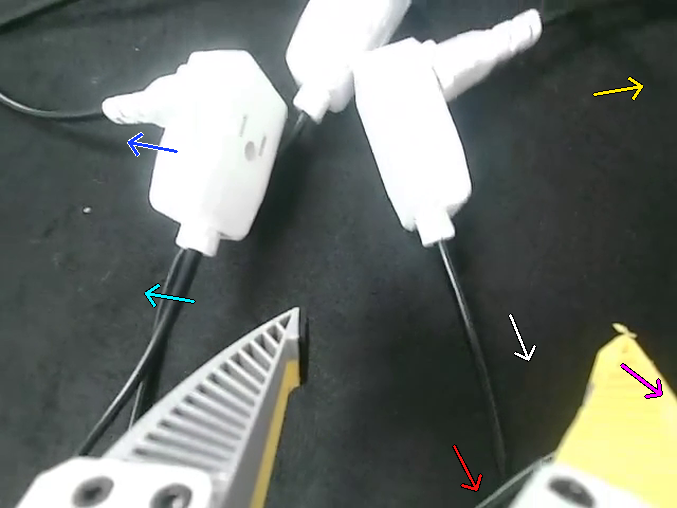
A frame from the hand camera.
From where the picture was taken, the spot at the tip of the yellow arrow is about 15.5 cm away.
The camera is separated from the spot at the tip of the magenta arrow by 9.4 cm.
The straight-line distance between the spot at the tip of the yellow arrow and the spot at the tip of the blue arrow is 17.4 cm.
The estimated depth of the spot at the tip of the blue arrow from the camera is 17.5 cm.
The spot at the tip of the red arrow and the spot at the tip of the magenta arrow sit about 6.8 cm from each other.
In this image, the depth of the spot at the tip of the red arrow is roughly 14.2 cm.
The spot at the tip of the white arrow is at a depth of 14.6 cm.
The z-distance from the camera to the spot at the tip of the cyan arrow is 16.5 cm.
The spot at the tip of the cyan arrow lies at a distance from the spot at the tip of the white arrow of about 12.5 cm.
